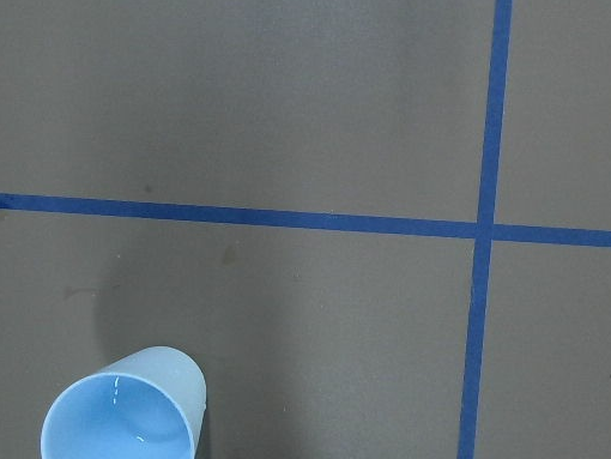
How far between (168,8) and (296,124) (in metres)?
0.105

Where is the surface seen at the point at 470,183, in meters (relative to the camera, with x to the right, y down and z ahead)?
(0.099, -0.028, 0.337)

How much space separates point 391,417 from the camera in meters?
0.350

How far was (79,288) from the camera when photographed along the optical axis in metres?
0.346

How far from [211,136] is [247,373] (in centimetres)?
15.0

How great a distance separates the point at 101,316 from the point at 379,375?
179mm

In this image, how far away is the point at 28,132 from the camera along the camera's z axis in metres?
0.339

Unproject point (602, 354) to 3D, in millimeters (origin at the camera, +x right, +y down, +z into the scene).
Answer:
(180, 76, 344)

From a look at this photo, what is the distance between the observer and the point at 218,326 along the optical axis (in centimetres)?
34.7

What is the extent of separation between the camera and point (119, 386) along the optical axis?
0.341 m

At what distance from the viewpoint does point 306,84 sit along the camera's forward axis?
0.334 meters

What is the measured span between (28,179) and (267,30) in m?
0.176

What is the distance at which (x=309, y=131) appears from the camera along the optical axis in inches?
13.23

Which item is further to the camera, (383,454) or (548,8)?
(383,454)

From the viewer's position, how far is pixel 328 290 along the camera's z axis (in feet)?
1.128

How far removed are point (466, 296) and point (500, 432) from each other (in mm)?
87

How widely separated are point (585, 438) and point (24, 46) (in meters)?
0.423

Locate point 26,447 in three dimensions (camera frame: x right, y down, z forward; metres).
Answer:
(-0.182, 0.142, 0.356)

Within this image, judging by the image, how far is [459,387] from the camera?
0.347 m
